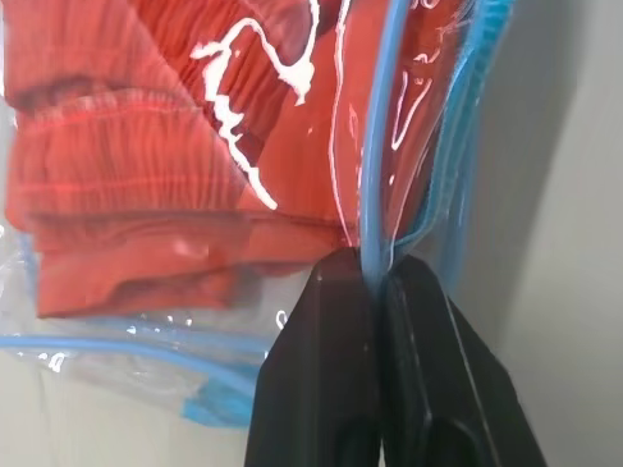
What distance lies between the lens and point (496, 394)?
0.06 metres

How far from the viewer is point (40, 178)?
5.49 inches

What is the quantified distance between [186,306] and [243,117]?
5.3cm

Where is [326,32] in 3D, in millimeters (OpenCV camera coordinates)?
(3, -41, 101)

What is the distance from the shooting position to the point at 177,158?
0.412 feet

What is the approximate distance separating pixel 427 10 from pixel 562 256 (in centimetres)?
5.9

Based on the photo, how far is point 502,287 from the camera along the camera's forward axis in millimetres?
114

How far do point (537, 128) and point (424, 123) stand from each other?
0.03 metres

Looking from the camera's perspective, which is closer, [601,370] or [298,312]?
[298,312]

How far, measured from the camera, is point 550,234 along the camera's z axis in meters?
0.11

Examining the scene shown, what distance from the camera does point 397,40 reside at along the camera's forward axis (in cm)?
8.8

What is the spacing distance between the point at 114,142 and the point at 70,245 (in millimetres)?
33

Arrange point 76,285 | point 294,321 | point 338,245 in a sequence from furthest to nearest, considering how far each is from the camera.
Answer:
1. point 76,285
2. point 338,245
3. point 294,321

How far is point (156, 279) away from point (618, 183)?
11.0 cm

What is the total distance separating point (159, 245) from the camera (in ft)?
0.43

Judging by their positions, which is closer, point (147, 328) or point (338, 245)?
point (338, 245)

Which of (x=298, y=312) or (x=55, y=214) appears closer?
(x=298, y=312)

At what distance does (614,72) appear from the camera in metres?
0.10

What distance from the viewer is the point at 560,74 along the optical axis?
0.10m

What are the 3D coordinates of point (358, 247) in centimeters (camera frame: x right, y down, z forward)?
(0.8, 0.2, 8.7)

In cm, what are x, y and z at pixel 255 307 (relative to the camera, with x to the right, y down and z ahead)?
(-1.4, 1.8, 12.6)

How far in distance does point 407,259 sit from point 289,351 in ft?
0.09

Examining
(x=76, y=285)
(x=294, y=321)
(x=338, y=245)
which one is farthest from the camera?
(x=76, y=285)
